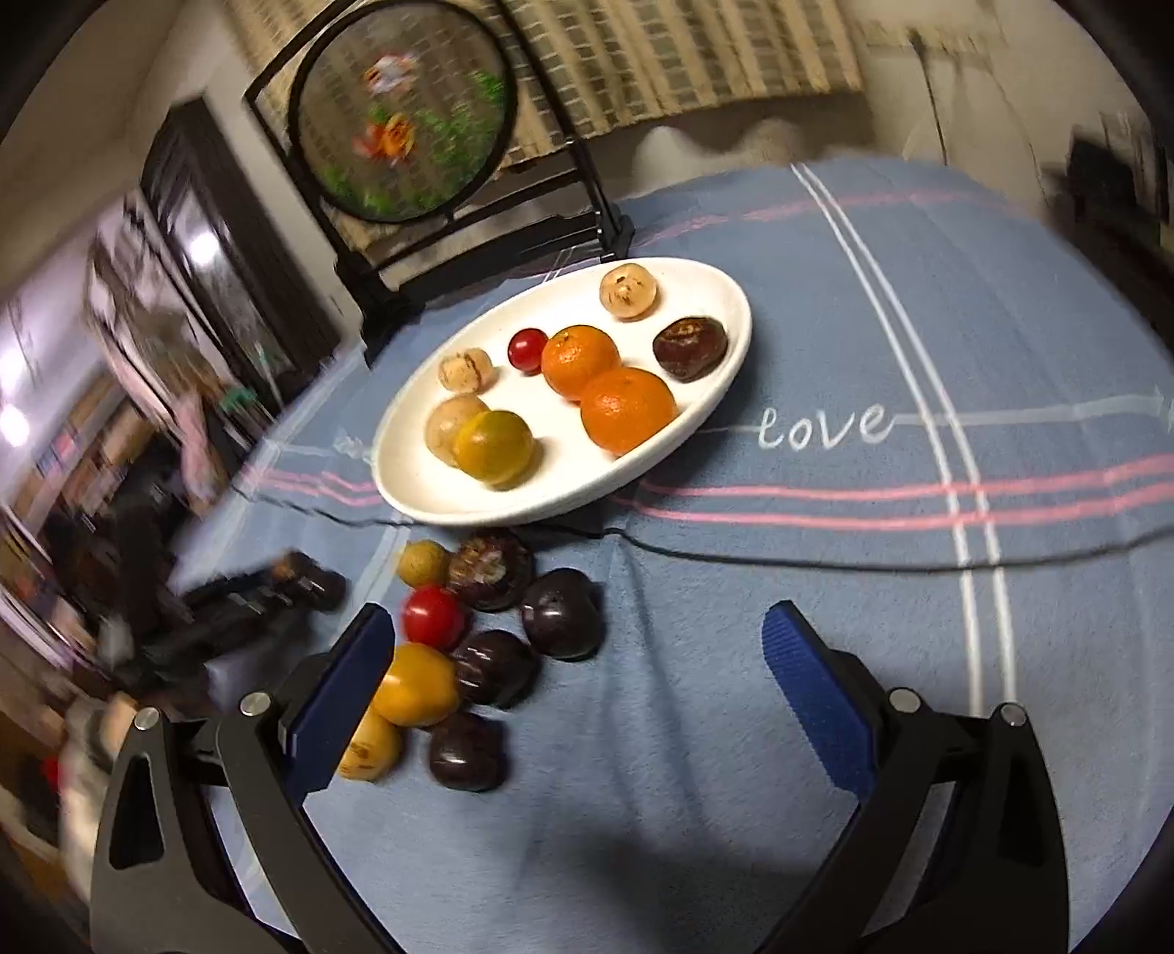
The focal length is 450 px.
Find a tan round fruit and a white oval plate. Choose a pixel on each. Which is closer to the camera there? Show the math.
Tan round fruit: at (450, 415), depth ≈ 26.2 cm
White oval plate: at (580, 461), depth ≈ 23.5 cm
Compare the depths: 23.5 < 26.2
Closer: white oval plate
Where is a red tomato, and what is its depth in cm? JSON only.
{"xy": [430, 617], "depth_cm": 18.5}
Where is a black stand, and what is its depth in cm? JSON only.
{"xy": [601, 227], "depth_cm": 38.6}
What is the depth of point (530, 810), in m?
0.128
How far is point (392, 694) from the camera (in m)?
0.152
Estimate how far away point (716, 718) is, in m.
0.128
